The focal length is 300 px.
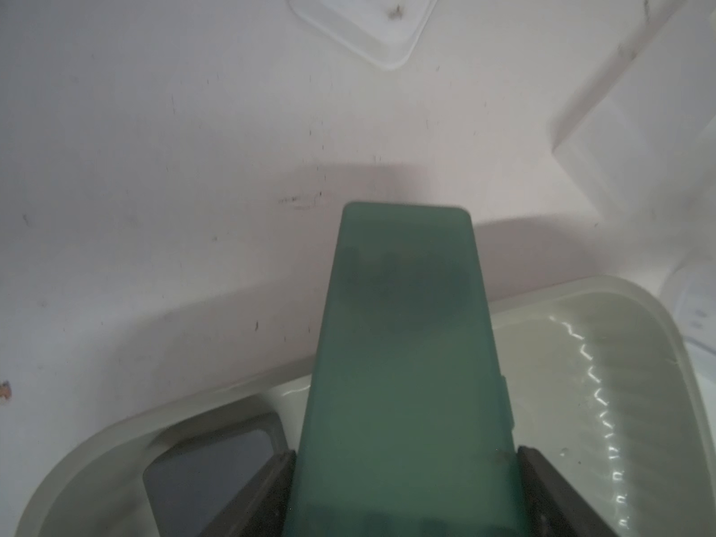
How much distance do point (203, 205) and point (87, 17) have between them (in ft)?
0.428

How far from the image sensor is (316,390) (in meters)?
0.093

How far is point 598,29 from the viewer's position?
0.793ft

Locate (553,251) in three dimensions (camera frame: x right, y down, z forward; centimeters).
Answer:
(15.6, -1.3, 22.8)

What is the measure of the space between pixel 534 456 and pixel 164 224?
0.228 meters

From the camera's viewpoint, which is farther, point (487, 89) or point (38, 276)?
point (487, 89)

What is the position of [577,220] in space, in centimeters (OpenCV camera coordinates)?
(17.8, -3.6, 23.1)

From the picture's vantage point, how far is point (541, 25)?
9.32 inches

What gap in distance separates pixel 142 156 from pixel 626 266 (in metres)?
0.367

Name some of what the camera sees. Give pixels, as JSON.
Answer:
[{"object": "green pencil case", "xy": [401, 348]}]

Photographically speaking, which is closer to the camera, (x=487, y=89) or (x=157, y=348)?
(x=157, y=348)

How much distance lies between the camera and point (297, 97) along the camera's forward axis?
0.217 metres

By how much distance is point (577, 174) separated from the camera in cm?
23.0

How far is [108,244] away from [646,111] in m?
0.407

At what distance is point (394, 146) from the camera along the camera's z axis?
221 mm

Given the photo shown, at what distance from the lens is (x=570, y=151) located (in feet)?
0.746

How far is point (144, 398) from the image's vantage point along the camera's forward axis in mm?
198
